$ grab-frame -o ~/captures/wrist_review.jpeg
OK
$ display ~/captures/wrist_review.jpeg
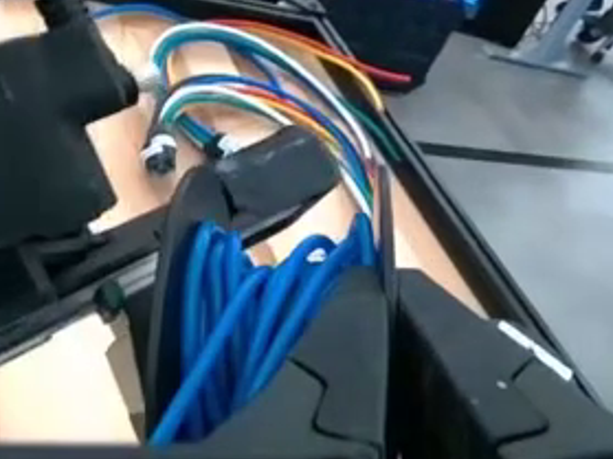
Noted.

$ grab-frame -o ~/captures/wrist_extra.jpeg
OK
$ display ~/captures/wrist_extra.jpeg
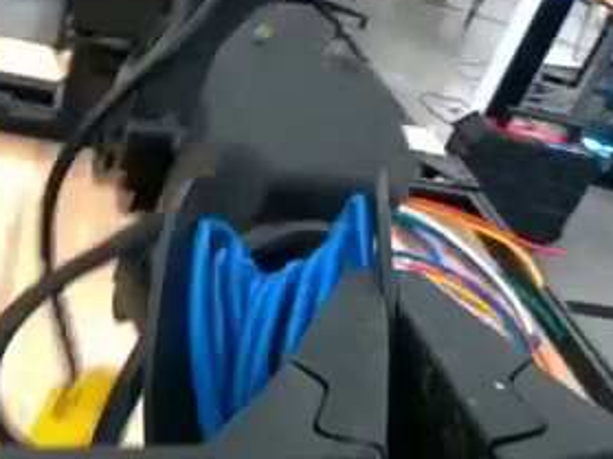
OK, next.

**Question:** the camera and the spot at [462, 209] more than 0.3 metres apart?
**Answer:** yes

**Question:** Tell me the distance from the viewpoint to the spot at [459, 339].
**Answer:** It's roughly 0.08 metres from the lens.

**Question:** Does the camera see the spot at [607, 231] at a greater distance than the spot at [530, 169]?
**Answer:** yes

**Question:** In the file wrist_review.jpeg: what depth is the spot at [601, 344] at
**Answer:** Looks like 1.88 metres.

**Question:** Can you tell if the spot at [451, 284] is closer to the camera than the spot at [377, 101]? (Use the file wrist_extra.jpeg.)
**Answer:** no

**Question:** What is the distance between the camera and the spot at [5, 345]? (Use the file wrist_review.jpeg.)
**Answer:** I'd say 0.17 metres.

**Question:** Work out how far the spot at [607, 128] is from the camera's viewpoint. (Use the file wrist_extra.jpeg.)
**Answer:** 3.19 metres.

